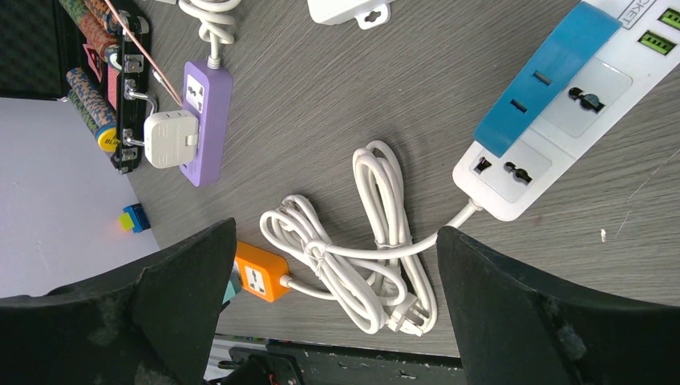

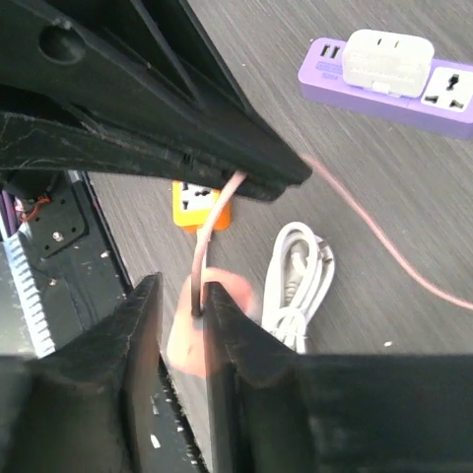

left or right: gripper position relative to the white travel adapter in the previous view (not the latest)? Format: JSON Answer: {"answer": "right"}
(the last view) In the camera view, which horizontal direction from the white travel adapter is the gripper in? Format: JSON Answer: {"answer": "left"}
